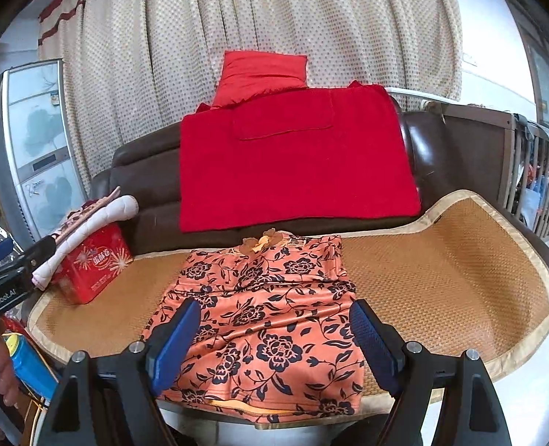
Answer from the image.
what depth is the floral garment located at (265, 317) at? 40.8 cm
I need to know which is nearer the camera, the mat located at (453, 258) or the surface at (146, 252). the mat located at (453, 258)
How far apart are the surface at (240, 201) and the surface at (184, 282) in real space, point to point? 34.5 cm
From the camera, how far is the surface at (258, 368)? 32.9 cm
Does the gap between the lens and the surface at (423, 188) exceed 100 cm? no
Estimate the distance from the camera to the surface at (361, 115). 75.4 cm
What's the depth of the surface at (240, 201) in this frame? 78.0 cm
